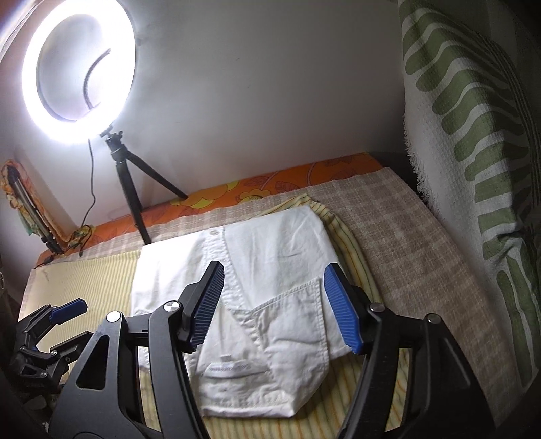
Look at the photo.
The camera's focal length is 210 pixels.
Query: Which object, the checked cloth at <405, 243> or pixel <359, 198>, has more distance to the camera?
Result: Pixel <359, 198>.
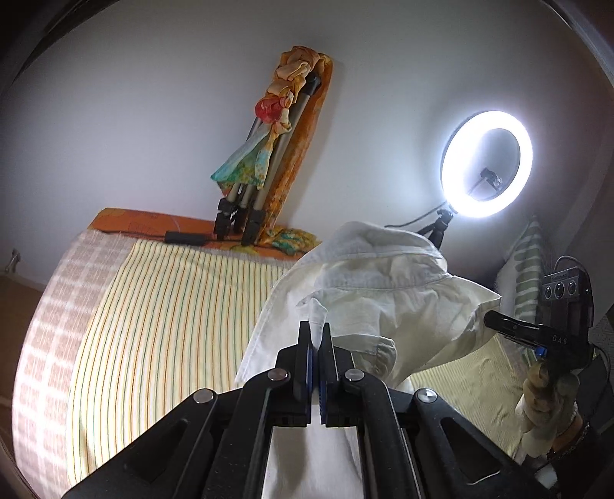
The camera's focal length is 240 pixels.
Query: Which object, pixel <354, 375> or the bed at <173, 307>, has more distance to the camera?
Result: The bed at <173, 307>.
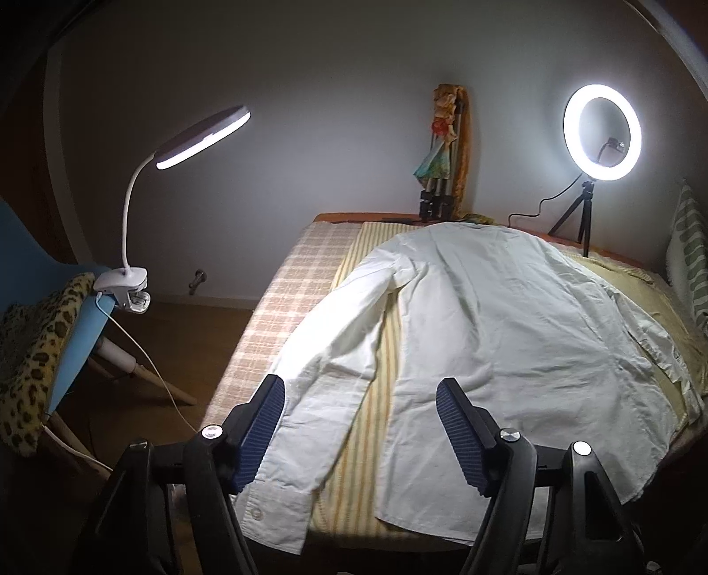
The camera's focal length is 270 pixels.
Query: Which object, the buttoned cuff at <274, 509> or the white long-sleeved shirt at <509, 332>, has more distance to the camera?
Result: The white long-sleeved shirt.
